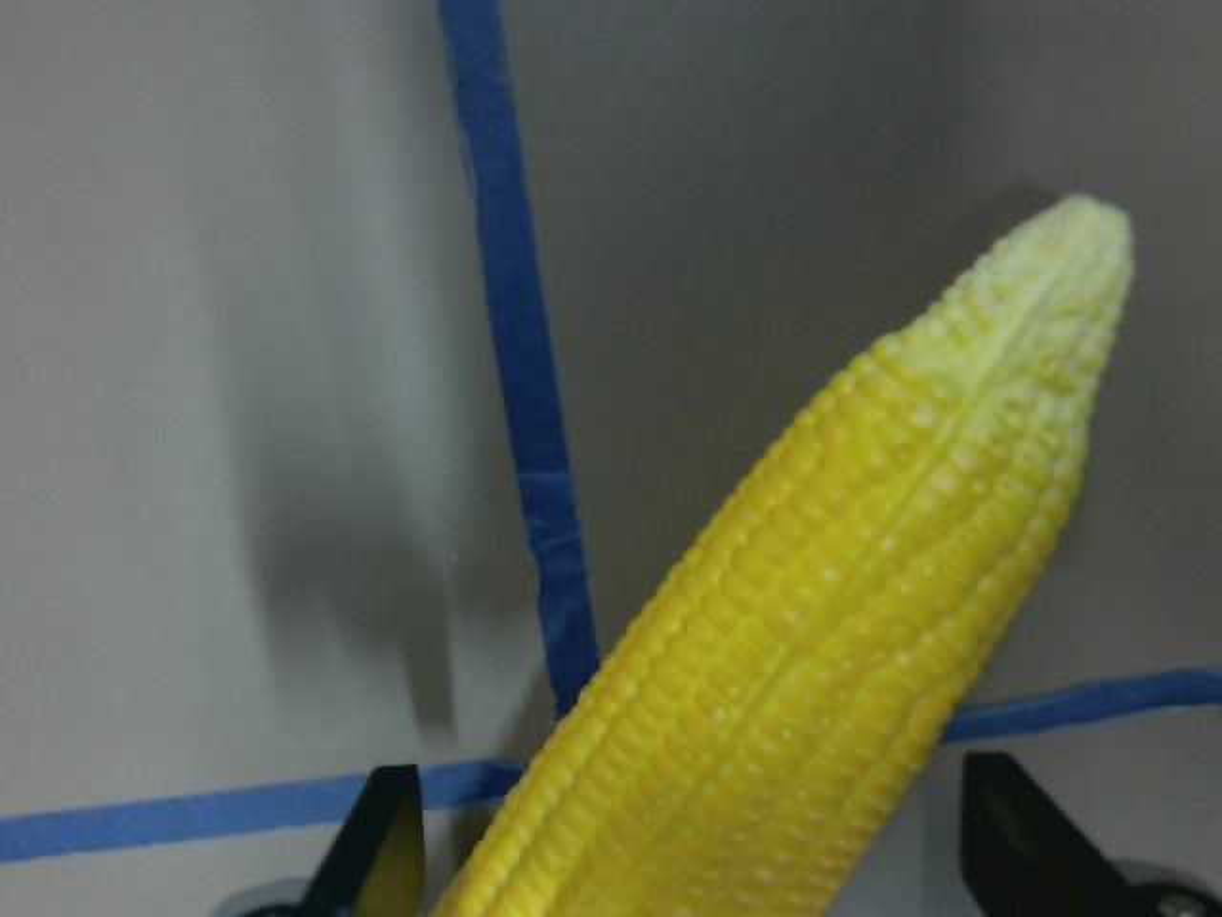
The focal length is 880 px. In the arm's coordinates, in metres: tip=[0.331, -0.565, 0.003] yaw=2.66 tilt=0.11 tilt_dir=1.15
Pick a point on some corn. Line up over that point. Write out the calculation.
Corn: at (749, 736)
Spot straight below the gripper: (684, 778)
Error right in the image ≈ 0.008 m
Error up in the image ≈ 0.024 m
Image right, in the arm's axes = (cos(yaw), sin(yaw)) = (cos(2.66), sin(2.66)) = (-0.886, 0.463)
Image up, in the arm's axes = (-sin(yaw), cos(yaw)) = (-0.463, -0.886)
Move = error right × image right + error up × image up = 0.008 × (-0.886, 0.463) + 0.024 × (-0.463, -0.886) = (-0.018, -0.018) m
New position = tip + move = (0.331, -0.565) + (-0.018, -0.018) = (0.313, -0.583) m
Length of the move = √((-0.018)² + (-0.018)²) = 0.025 m
Lined up before moving (within 0.02 m)? 0.025 ≥ 0.02, so no
